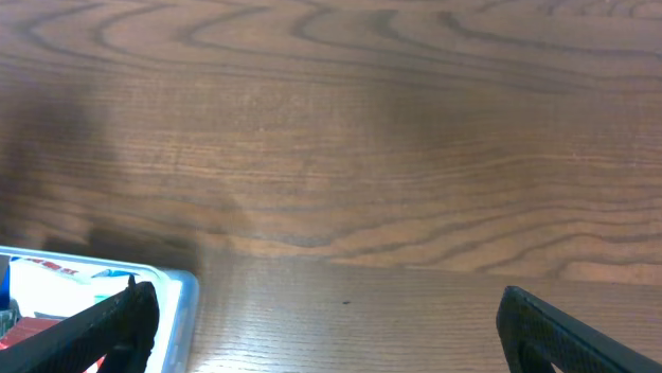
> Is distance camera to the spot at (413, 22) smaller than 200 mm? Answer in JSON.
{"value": false}
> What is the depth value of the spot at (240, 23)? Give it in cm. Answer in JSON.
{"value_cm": 39.3}
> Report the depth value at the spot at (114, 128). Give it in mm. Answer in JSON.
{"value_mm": 374}
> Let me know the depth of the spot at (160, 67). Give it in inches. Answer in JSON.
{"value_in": 15.2}
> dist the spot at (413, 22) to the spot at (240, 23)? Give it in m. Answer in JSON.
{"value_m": 0.196}
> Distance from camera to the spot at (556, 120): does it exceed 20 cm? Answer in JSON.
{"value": true}
